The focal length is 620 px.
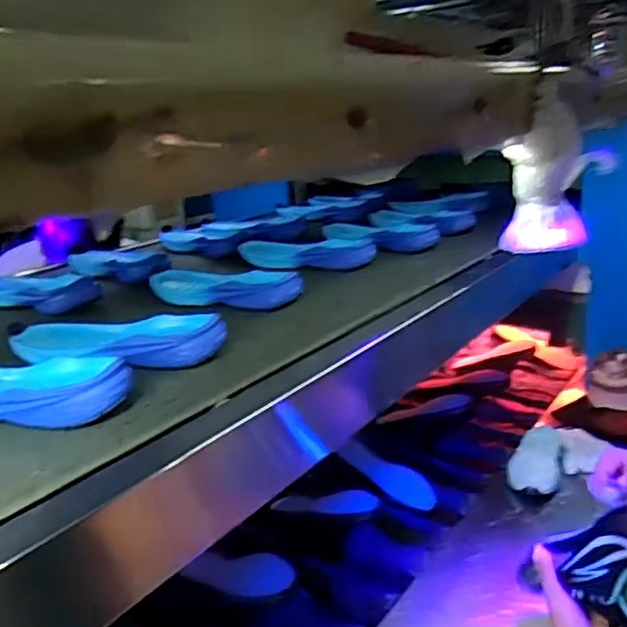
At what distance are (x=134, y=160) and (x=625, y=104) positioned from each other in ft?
3.87

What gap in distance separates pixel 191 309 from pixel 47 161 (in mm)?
609

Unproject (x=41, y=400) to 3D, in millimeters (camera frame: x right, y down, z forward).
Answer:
(-240, 77, 548)

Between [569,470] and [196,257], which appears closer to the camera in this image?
[569,470]

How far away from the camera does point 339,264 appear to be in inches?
40.34

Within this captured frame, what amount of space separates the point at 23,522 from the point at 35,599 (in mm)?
375

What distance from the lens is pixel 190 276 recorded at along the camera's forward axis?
91.4 centimetres

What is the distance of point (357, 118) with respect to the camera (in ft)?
1.39

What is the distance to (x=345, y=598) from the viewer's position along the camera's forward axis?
902 mm

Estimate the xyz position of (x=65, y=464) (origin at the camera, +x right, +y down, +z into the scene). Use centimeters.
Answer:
(-19.9, 12.1, 49.8)

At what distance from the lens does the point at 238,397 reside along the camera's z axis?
22.85 inches

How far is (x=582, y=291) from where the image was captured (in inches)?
52.21

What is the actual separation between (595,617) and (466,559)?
9.98 inches

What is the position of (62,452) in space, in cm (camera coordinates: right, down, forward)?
(-20.8, 11.5, 51.3)

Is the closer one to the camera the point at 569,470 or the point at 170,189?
the point at 170,189

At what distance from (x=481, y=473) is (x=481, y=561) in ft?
1.02

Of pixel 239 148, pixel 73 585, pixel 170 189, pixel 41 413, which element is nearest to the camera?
pixel 170 189

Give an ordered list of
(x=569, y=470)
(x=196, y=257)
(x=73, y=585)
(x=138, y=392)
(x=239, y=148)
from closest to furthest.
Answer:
1. (x=239, y=148)
2. (x=138, y=392)
3. (x=73, y=585)
4. (x=569, y=470)
5. (x=196, y=257)

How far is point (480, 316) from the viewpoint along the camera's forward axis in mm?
984

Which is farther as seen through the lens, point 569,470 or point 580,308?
point 580,308

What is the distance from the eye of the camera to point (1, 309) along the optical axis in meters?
0.92

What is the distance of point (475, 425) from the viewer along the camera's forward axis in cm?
145.6
